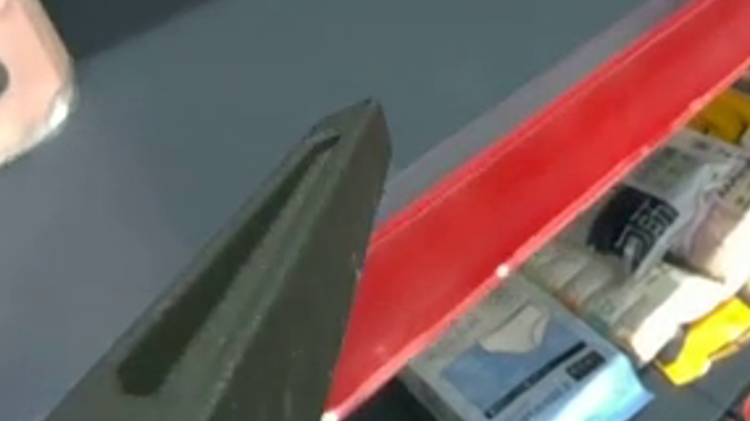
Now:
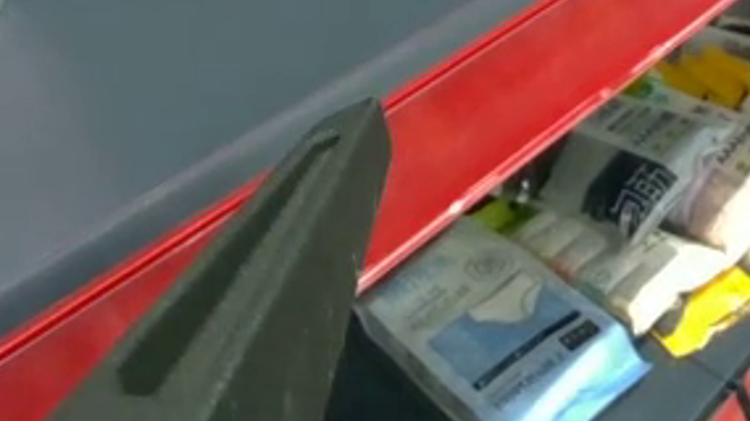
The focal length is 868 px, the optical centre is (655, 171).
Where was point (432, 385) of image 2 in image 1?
[446, 414]
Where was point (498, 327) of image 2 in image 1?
[508, 357]
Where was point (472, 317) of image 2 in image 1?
[483, 347]
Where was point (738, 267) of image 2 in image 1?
[736, 297]
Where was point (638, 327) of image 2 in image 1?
[641, 357]
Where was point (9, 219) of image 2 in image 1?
[102, 310]
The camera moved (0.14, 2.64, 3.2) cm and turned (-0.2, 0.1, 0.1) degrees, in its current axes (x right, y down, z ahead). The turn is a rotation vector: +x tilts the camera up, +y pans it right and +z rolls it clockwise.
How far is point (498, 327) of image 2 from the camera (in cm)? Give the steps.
Match in image 1: (508, 357)
Lens distortion: small
Corrected for the turn = (508, 357) rotated by (0.2, -0.1, -0.1) degrees = (507, 354)
Shift in y = 354 - 327 = 27 px
Pixels from centre = 354 - 171 = 183 px
Depth = (focal length * move down - pixels from centre * move ahead) / shift = (868 * 2.64 - 183 * 3.2) / 27 = (2291.52 - 585.6) / 27 = 1705.92 / 27 = 63.2 cm
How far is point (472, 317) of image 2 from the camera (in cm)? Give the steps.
Match in image 1: (483, 347)
Lens distortion: small
Corrected for the turn = (483, 347) rotated by (0.2, -0.1, -0.1) degrees = (482, 344)
Shift in y = 344 - 317 = 27 px
Pixels from centre = 344 - 171 = 173 px
Depth = (focal length * move down - pixels from centre * move ahead) / shift = (868 * 2.64 - 173 * 3.2) / 27 = (2291.52 - 553.6) / 27 = 1737.92 / 27 = 64.4 cm
